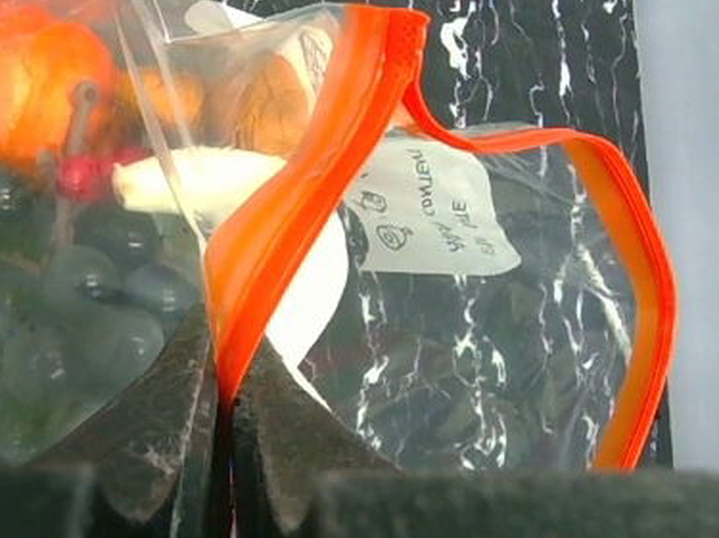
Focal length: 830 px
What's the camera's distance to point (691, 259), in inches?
29.4 in
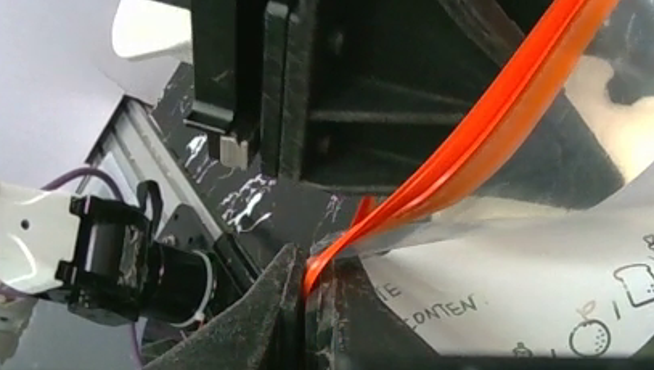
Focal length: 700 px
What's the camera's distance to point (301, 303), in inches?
4.9 in
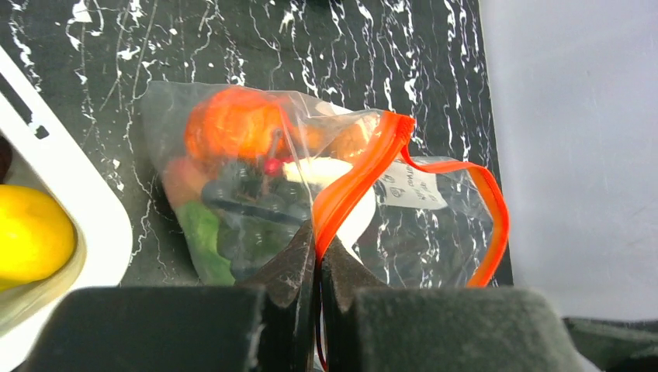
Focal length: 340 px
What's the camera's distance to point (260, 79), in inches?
15.9 in
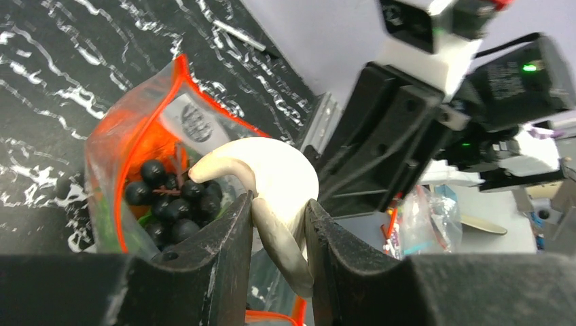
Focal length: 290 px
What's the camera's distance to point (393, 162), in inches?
8.1 in
